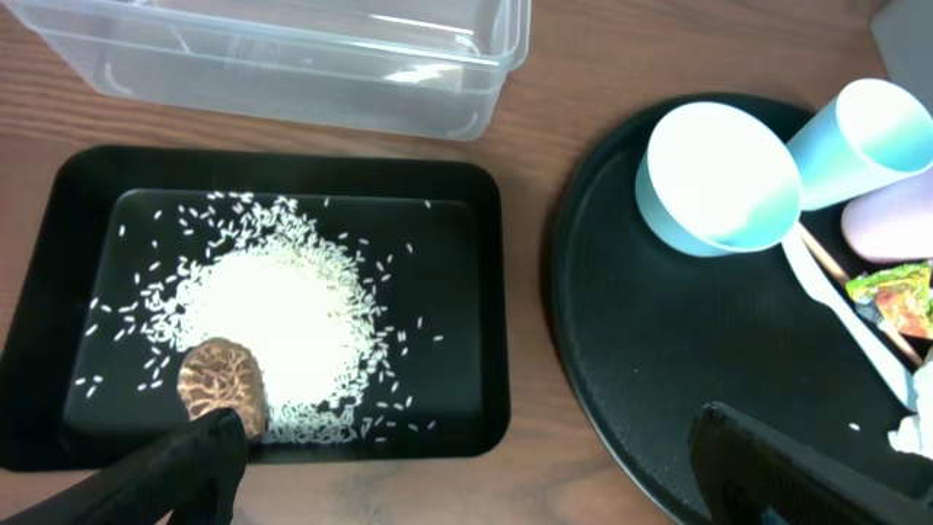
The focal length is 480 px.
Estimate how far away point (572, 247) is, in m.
0.353
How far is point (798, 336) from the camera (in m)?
0.353
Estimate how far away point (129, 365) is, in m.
0.286
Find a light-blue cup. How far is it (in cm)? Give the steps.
Position in the image: (866, 165)
Opposite edges: (842, 90), (877, 189)
Apparent span = √((877 - 842)² + (189 - 90)²) = 105 px
Actual span ≈ 7.3 cm
Depth = focal length × actual span / apparent span = 480 × 7.3 / 105 = 33.4 cm
